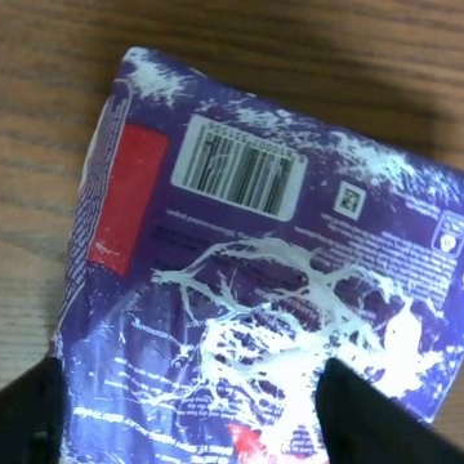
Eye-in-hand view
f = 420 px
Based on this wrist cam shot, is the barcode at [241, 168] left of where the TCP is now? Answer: No
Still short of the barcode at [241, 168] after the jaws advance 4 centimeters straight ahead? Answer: No
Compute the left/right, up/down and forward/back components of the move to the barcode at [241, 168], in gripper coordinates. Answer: Right 1.4 centimeters; up 4.1 centimeters; forward 2.9 centimeters
